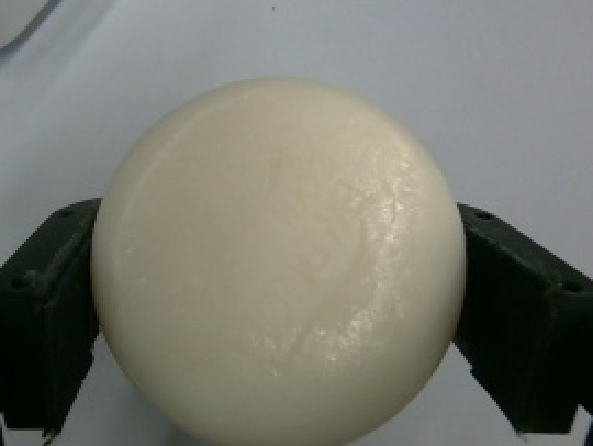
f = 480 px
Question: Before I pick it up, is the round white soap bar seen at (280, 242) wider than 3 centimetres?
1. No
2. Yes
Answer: 2.

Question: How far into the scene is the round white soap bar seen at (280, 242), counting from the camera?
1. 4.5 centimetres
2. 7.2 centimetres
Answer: 2.

